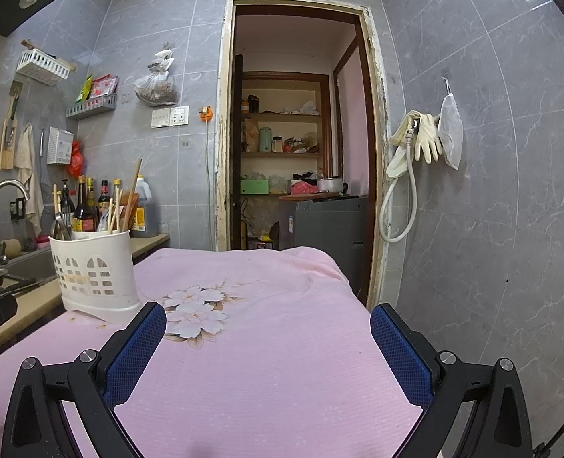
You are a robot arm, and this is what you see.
Of the open doorway @ (x=300, y=126) and the holder @ (x=94, y=278), which is a longer way from the camera?
The open doorway
If you stretched a string from pixel (x=322, y=42) straight to the open doorway @ (x=300, y=126), how long would it be?
About 89 centimetres
Is pixel (x=251, y=404) located more distant from the camera compared to pixel (x=322, y=42)?
Nope
The cloth @ (x=268, y=366) and pixel (x=301, y=236): which one is nearer to the camera?
The cloth @ (x=268, y=366)
Find the depth of pixel (x=342, y=69).
About 178 centimetres
What distance separates pixel (x=248, y=229) from the camera?
About 233 centimetres
Is pixel (x=234, y=316) less than 20 centimetres out from the lens?
Nope
What's the range from the camera to pixel (x=350, y=45)?
About 146 centimetres
